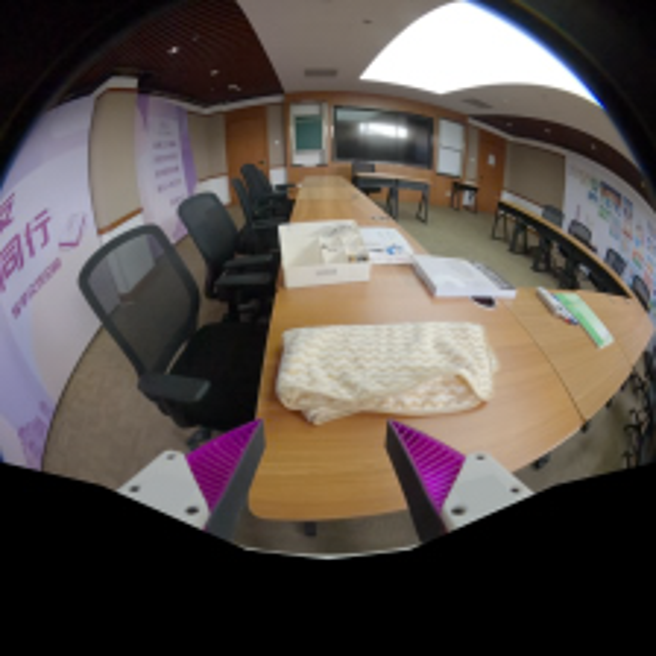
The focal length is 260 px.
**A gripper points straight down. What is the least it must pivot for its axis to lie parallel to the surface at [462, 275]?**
89°

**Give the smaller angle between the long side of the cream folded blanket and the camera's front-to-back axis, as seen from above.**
88°

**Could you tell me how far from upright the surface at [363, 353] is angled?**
89°

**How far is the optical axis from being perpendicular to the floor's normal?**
39°

